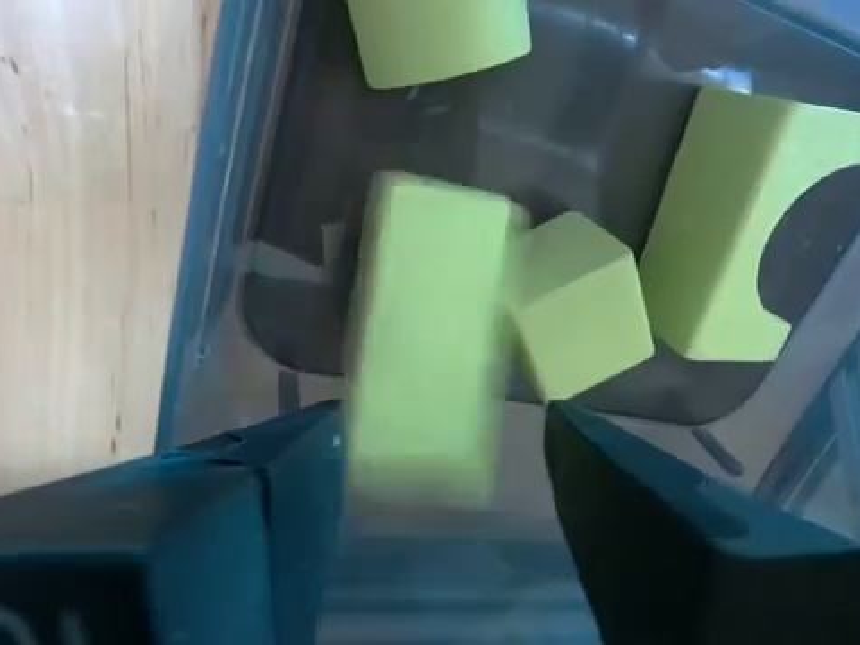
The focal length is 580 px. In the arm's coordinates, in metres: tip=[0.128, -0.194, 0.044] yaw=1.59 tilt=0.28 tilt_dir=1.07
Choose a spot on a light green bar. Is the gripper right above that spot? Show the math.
Light green bar: at (429, 341)
Where the gripper would land: (435, 402)
Gap right in the picture ≈ 0.000 m
Gap up in the picture ≈ 0.012 m
Picture right, in the arm's axes = (cos(yaw), sin(yaw)) = (cos(1.59), sin(1.59)) = (-0.019, 1.000)
Picture up, in the arm's axes = (-sin(yaw), cos(yaw)) = (-1.000, -0.019)
Move = gap right · picture right + gap up · picture up = 0.000 · (-0.019, 1.000) + 0.012 · (-1.000, -0.019) = (-0.012, 0.000) m
Goal = tip + move = (0.128, -0.194) + (-0.012, 0.000) = (0.116, -0.194) m
Length of the move = √((-0.012)² + 0.000²) = 0.012 m
Lined up (within 0.02 m)? 0.012 < 0.02, so yes
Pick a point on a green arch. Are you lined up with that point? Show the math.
Green arch: at (764, 226)
Where the gripper would land: (435, 402)
Gap right in the picture ≈ 0.076 m
Gap up in the picture ≈ 0.029 m
Picture right, in the arm's axes = (cos(yaw), sin(yaw)) = (cos(1.59), sin(1.59)) = (-0.019, 1.000)
Picture up, in the arm's axes = (-sin(yaw), cos(yaw)) = (-1.000, -0.019)
Move = gap right · picture right + gap up · picture up = 0.076 · (-0.019, 1.000) + 0.029 · (-1.000, -0.019) = (-0.030, 0.075) m
Goal = tip + move = (0.128, -0.194) + (-0.030, 0.075) = (0.098, -0.119) m
Length of the move = √((-0.030)² + 0.075²) = 0.081 m
Lined up (within 0.02 m)? 0.081 ≥ 0.02, so no
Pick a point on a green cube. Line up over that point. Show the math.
Green cube: at (584, 326)
Where the gripper would land: (435, 402)
Gap right in the picture ≈ 0.038 m
Gap up in the picture ≈ 0.007 m
Picture right, in the arm's axes = (cos(yaw), sin(yaw)) = (cos(1.59), sin(1.59)) = (-0.019, 1.000)
Picture up, in the arm's axes = (-sin(yaw), cos(yaw)) = (-1.000, -0.019)
Move = gap right · picture right + gap up · picture up = 0.038 · (-0.019, 1.000) + 0.007 · (-1.000, -0.019) = (-0.008, 0.038) m
Goal = tip + move = (0.128, -0.194) + (-0.008, 0.038) = (0.120, -0.156) m
Length of the move = √((-0.008)² + 0.038²) = 0.039 m
Already lined up (within 0.02 m)? 0.039 ≥ 0.02, so no
